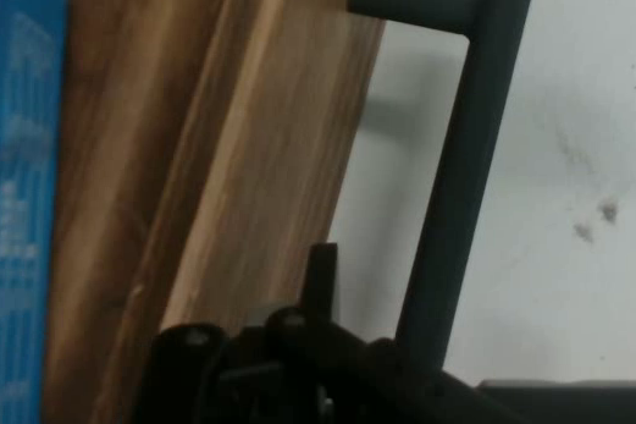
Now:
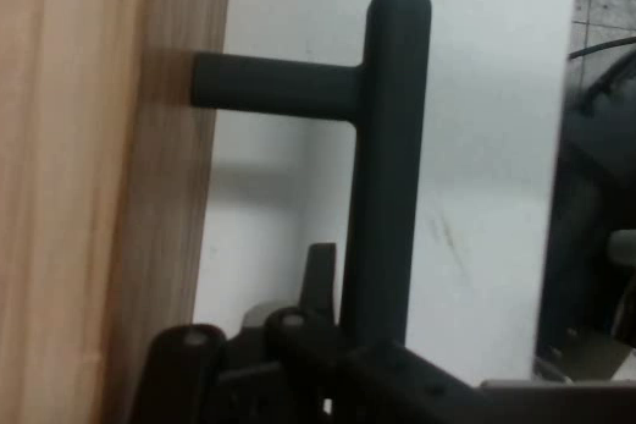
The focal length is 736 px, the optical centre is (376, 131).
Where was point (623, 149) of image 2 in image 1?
out of view
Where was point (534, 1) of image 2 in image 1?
out of view
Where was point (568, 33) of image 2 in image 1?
out of view
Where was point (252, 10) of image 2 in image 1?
out of view
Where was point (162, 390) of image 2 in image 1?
on the gripper
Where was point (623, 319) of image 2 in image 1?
out of view
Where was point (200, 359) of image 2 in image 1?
on the gripper
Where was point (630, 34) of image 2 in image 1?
out of view
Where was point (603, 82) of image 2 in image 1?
out of view
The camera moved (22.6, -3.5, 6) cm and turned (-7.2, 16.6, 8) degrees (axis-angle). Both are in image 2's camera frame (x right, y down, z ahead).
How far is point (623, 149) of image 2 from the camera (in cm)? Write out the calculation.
Match in image 1: out of view, so can't triangulate
Depth ≈ 68.8 cm
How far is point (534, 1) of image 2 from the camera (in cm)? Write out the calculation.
Match in image 1: out of view, so can't triangulate
Depth ≈ 26.2 cm
